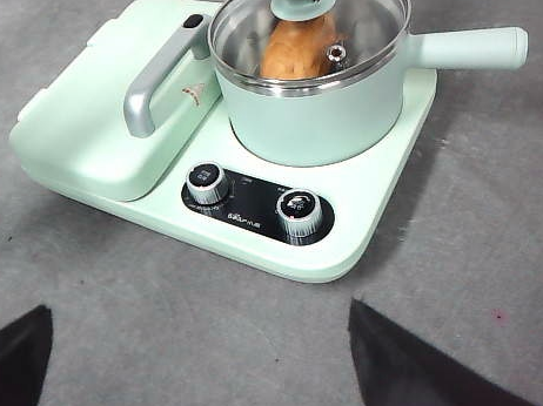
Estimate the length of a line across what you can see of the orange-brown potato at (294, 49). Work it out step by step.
Physical span ≈ 5.6 cm
Endpoints: (264, 54), (335, 43)
Span in pixels = sqrt((335 - 264)^2 + (54 - 43)^2) = 72 px
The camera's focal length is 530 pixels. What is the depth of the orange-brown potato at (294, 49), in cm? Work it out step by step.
Depth = focal length * physical span / span in pixels = 530 * 5.6 / 72 = 41.2 cm
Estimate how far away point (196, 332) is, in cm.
43.6
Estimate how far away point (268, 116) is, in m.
0.411
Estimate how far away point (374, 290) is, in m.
0.422
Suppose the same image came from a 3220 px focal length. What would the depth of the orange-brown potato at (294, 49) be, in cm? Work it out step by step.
Depth = focal length * physical span / span in pixels = 3220 * 5.6 / 72 = 250.4 cm
